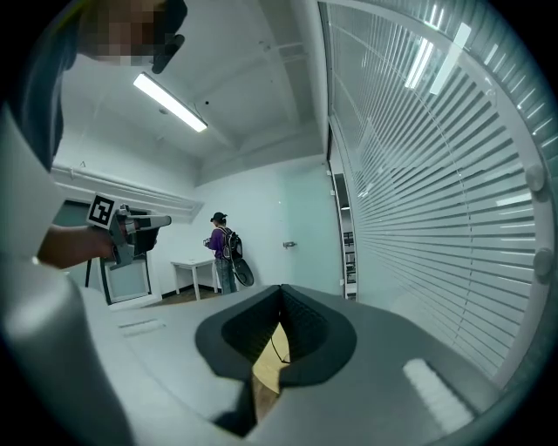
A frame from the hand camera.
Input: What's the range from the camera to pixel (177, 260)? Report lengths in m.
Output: 2.38 m.
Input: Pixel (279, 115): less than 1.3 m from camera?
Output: No.
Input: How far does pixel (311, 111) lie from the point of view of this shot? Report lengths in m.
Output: 2.02 m.
